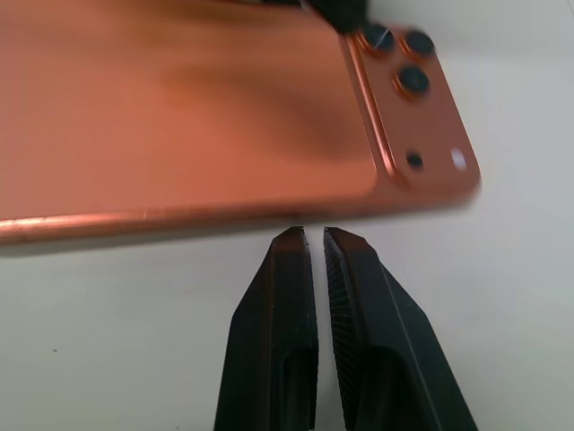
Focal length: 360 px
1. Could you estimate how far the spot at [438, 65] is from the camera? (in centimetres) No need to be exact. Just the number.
13
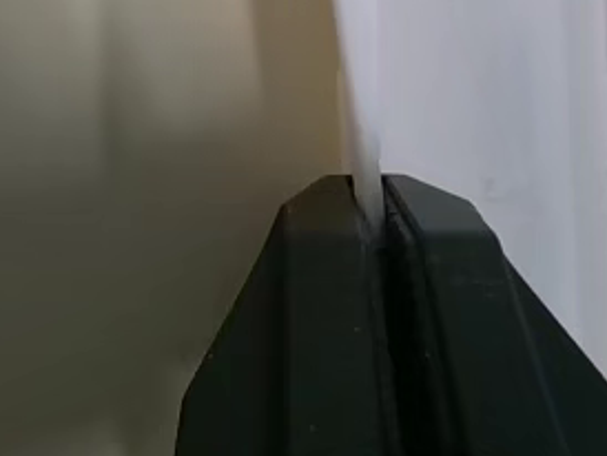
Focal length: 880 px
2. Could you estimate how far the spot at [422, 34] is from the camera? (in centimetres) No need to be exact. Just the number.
12
